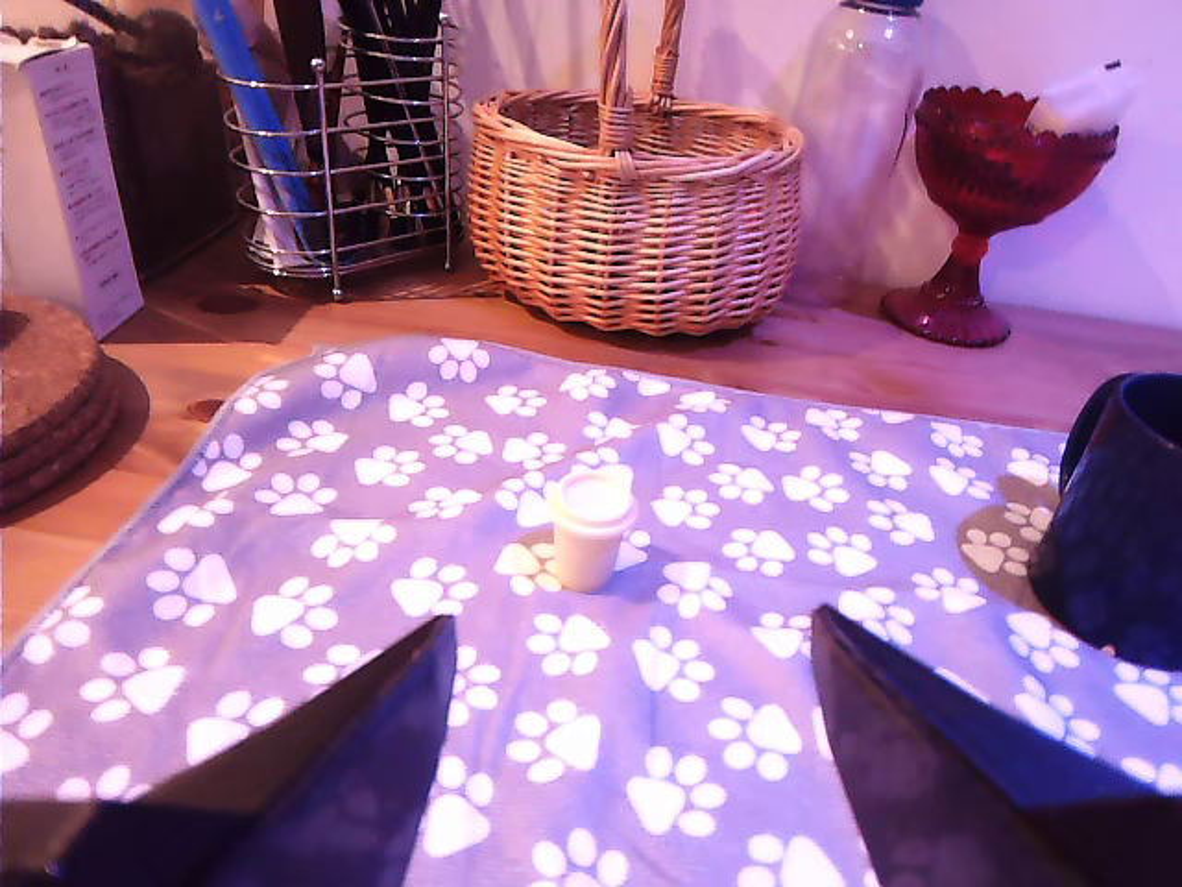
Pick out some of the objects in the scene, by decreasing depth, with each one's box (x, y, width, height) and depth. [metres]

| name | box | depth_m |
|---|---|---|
| clear glass bottle | [794, 0, 131, 301] | 0.588 |
| wire pen holder | [220, 15, 244, 286] | 0.564 |
| red glass goblet | [881, 87, 238, 260] | 0.535 |
| wicker basket | [469, 0, 334, 334] | 0.487 |
| blue pen | [194, 0, 124, 249] | 0.472 |
| white box | [0, 37, 144, 301] | 0.447 |
| cork coaster | [0, 294, 102, 162] | 0.407 |
| cork coaster | [0, 360, 118, 128] | 0.375 |
| cork coaster | [0, 390, 120, 122] | 0.359 |
| dark blue mug | [1029, 373, 153, 298] | 0.337 |
| small white cup | [547, 466, 92, 127] | 0.329 |
| paw print cloth | [0, 336, 1182, 549] | 0.297 |

